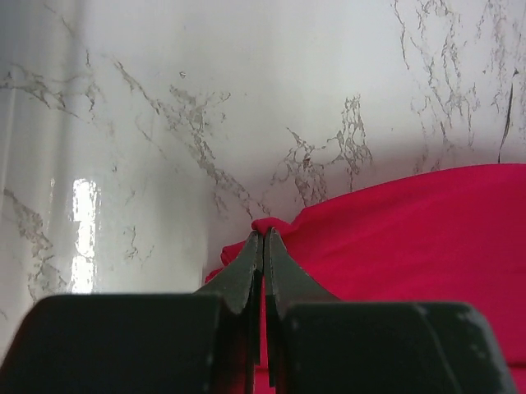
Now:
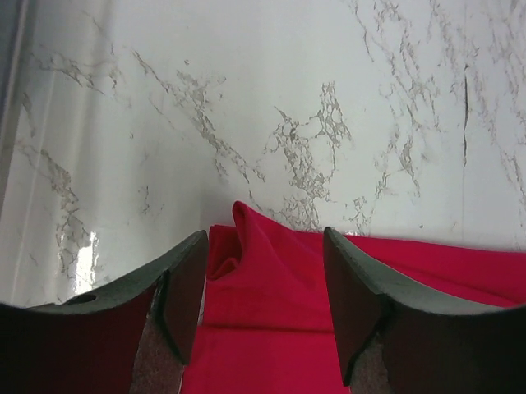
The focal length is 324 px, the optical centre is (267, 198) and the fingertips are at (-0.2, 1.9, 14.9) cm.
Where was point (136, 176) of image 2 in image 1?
[121, 215]
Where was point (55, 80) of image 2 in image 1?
[16, 101]
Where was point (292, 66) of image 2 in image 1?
[312, 76]
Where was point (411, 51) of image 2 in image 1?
[454, 54]
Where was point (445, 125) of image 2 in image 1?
[480, 144]
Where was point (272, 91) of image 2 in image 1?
[285, 108]
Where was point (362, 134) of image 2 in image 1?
[385, 157]
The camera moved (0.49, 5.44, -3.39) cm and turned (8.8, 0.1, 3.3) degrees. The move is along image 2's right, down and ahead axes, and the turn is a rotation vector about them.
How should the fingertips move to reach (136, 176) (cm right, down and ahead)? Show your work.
Same point in image 1: (121, 215)
Lens distortion: small
Without the rotation = (121, 215) rotated by (-8.8, -0.1, -3.3) degrees = (120, 274)
Disparity in y = 274 - 176 = 98 px
Pixels from centre = 274 - 198 = 76 px
Depth = (focal length × move down - pixels from centre × move ahead) / disparity = (324 × 5.44 - 76 × (-3.39)) / 98 = (1762.56 - (-257.64)) / 98 = 2020.2 / 98 = 20.6 cm
Right of the camera = (x - centre x) × depth / focal length = (136 - 267) × 20.6 / 324 = -8.3 cm
Down from the camera = (y - centre y) × depth / focal length = (176 - 198) × 20.6 / 324 = -1.4 cm
Offset = (right, down, depth) - fingertips = (-8.3, -1.4, 20.6) - (-0.2, 1.9, 14.9) = (-8.1, -3.3, 5.7) cm
If I closed now, would that point be between the fingertips? no
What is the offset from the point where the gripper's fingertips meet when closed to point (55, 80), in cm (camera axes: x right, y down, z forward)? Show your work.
Same point in image 1: (16, 101)
Lens distortion: small
Without the rotation = (16, 101) rotated by (-8.8, -0.1, -3.3) degrees = (19, 167)
Disparity in y = 167 - 80 = 87 px
Pixels from centre = 167 - 198 = -31 px
Depth = (focal length × move down - pixels from centre × move ahead) / disparity = (324 × 5.44 - (-31) × (-3.39)) / 87 = (1762.56 - 105.09) / 87 = 1657.47 / 87 = 19.1 cm
Right of the camera ≈ -12.7 cm
Down from the camera ≈ -7.0 cm
Offset = (right, down, depth) - fingertips = (-12.7, -7.0, 19.1) - (-0.2, 1.9, 14.9) = (-12.5, -8.9, 4.2) cm
If I closed now, would that point be between the fingertips? no
